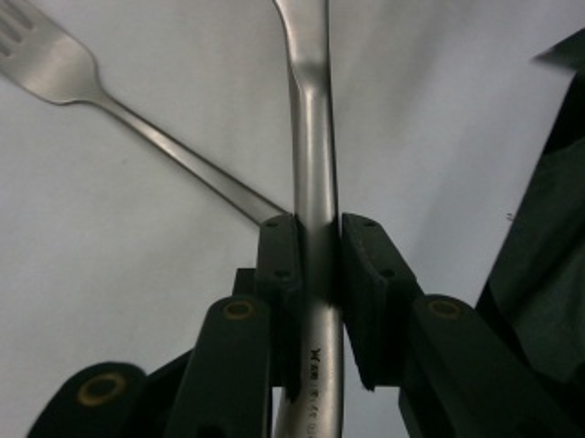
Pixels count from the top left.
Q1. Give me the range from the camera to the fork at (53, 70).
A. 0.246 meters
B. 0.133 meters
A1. B

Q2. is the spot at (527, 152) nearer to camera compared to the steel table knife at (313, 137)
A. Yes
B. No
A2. B

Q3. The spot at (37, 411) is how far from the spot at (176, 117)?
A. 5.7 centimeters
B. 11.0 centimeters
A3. B

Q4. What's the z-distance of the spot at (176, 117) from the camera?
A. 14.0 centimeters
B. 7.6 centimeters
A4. A

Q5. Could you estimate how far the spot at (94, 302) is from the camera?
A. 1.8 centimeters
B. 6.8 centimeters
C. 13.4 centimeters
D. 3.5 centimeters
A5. C

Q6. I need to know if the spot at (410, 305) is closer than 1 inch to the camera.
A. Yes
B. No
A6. B

